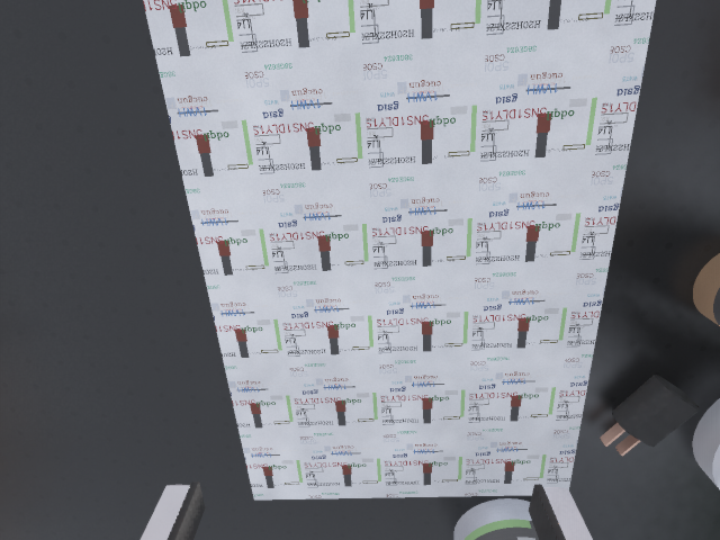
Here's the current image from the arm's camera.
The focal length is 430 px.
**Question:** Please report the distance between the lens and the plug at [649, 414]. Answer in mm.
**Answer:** approximately 235 mm

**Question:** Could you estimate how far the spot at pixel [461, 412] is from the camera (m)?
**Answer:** approximately 0.260 m

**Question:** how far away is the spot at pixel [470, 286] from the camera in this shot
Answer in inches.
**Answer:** approximately 8.9 in

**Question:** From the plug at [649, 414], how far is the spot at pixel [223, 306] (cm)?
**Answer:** approximately 24.0 cm

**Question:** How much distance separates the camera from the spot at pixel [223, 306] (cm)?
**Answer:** approximately 23.6 cm

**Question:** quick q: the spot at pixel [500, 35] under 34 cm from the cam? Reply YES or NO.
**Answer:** YES

